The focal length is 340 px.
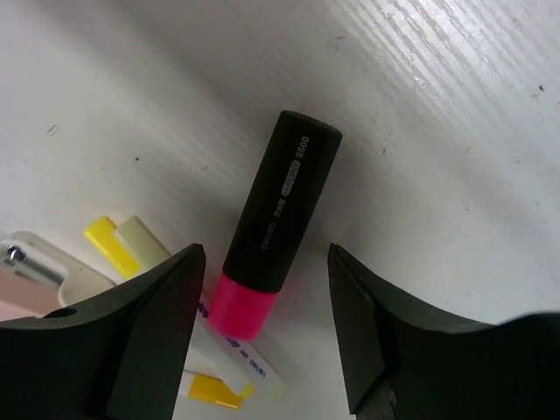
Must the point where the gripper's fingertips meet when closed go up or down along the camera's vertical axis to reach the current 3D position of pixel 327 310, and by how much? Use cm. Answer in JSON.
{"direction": "down", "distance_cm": 2.9}

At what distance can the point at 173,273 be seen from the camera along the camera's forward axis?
0.11m

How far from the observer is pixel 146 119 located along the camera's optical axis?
0.452 ft

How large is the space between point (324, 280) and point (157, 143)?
0.09 m

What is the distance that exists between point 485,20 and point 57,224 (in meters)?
0.20

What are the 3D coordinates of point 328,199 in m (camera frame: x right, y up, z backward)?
(0.020, 0.006, -0.141)

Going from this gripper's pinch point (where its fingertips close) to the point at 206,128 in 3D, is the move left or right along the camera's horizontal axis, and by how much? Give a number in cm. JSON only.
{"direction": "left", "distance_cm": 2.3}

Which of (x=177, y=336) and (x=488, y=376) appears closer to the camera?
(x=488, y=376)

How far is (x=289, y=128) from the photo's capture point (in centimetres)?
12.1

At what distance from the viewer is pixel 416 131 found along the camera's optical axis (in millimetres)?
124

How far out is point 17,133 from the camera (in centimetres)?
15.0

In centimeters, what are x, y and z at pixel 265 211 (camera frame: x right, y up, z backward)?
(-0.6, 0.2, -13.2)

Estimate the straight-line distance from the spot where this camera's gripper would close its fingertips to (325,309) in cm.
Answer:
4.3

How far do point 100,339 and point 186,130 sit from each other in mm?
93

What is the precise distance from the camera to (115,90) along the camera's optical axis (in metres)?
0.14

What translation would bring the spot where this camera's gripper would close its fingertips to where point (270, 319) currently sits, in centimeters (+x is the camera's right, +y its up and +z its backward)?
(0.2, -3.6, -2.3)

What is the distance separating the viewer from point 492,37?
10.8cm

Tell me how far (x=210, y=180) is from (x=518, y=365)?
12.6cm

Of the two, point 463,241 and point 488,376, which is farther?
point 463,241

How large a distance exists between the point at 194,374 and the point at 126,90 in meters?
0.16

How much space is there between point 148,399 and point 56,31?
5.28 inches

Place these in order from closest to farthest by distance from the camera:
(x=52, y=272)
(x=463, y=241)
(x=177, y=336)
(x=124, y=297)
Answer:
(x=124, y=297) → (x=177, y=336) → (x=463, y=241) → (x=52, y=272)

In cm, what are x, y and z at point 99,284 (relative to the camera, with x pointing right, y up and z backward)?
(-9.3, -3.6, -17.4)

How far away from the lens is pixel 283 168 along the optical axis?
125mm

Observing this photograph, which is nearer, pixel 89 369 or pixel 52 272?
pixel 89 369

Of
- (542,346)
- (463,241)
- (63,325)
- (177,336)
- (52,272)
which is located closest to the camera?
(542,346)

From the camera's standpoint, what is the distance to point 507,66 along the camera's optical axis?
11.1 centimetres
